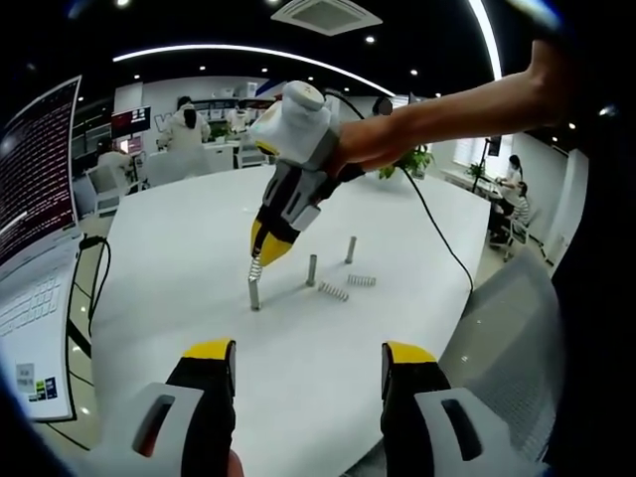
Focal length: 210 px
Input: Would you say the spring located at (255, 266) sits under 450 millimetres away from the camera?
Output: yes
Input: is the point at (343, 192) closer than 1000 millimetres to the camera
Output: yes
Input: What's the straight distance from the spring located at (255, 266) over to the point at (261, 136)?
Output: Measured point to point, the spring located at (255, 266) and the point at (261, 136) are 158 millimetres apart.
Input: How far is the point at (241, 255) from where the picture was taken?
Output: Along the camera's viewing axis, the point at (241, 255) is 413 millimetres out.
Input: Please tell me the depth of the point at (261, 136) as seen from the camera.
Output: From the viewpoint of this photo, the point at (261, 136) is 171 millimetres away.
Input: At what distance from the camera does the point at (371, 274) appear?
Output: The distance between the lens and the point at (371, 274) is 397 millimetres.
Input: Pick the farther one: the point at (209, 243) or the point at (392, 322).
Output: Of the point at (209, 243) and the point at (392, 322), the one farther from the camera is the point at (209, 243).
